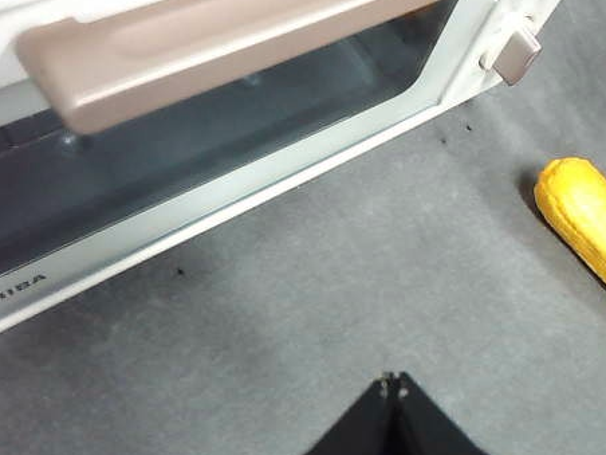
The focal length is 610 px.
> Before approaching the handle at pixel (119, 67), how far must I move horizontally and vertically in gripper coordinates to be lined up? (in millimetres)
Go 67 millimetres left and 65 millimetres up.
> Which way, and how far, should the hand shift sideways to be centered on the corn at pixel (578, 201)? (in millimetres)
Approximately 115 millimetres right.
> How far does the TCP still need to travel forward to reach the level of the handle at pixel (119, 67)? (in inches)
It's 2.0 inches.
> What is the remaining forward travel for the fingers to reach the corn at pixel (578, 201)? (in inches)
Around 10.6 inches forward.
